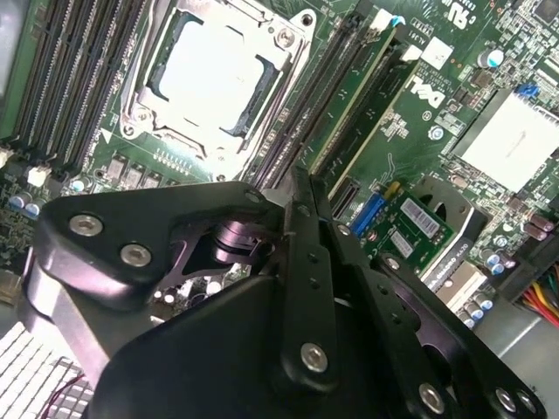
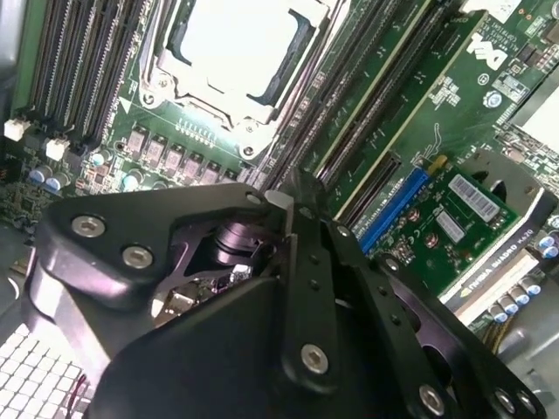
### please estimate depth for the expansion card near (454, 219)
5.8 in

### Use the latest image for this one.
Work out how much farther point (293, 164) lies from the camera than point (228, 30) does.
1.4 in

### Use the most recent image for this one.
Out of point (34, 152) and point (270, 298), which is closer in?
Point (270, 298)

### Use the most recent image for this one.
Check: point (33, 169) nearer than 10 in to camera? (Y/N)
Y

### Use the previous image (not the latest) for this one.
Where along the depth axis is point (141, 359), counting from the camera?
2.3 in

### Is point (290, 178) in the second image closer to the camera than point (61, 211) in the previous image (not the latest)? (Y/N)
N

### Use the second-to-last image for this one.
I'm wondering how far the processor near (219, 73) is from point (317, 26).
2.1 in

